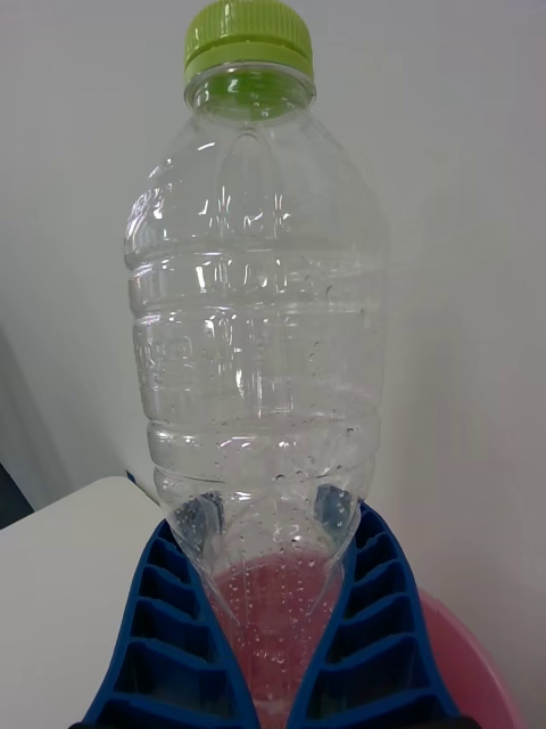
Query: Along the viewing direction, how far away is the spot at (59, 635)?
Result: 457 millimetres
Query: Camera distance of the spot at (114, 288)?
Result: 515 millimetres
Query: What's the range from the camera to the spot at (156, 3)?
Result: 310 millimetres
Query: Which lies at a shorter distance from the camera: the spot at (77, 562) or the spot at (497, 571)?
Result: The spot at (497, 571)
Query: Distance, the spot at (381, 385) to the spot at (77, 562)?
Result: 464 millimetres
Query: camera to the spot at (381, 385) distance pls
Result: 281 millimetres
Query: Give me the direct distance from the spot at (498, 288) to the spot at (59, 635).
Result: 515 millimetres
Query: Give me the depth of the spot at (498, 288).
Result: 212 millimetres
